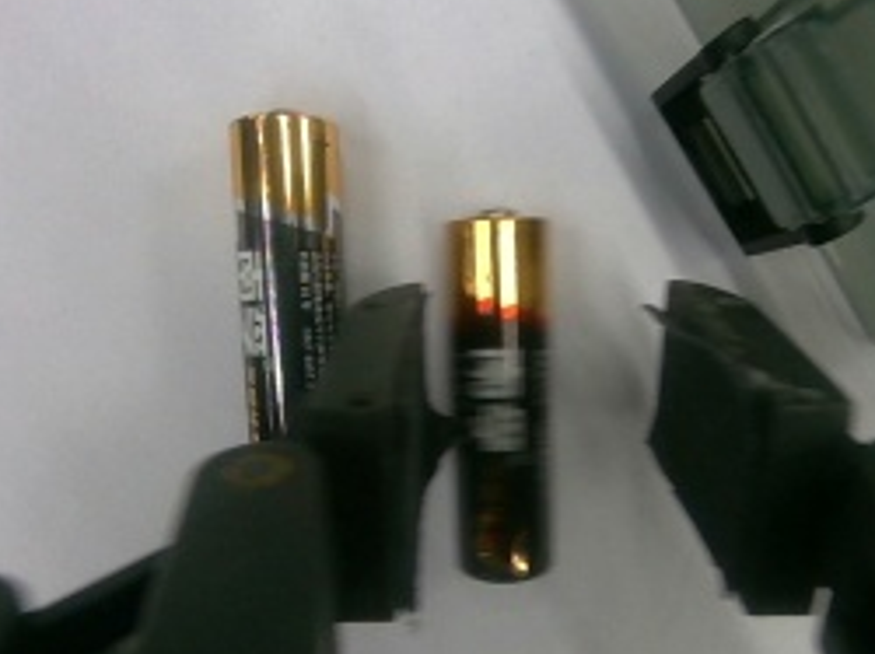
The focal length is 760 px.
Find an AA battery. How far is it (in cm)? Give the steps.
Position in the image: (285, 145)
Opposite edges: (283, 112), (292, 417)
Size in pixels = sqrt((292 - 283)^2 + (417 - 112)^2) = 305 px
Actual size: about 3.9 cm
Depth = focal length * actual size / size in pixels = 760 * 3.9 / 305 = 9.7 cm
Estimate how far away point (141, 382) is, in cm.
11.0
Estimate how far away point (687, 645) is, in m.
0.118
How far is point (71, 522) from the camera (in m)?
0.111
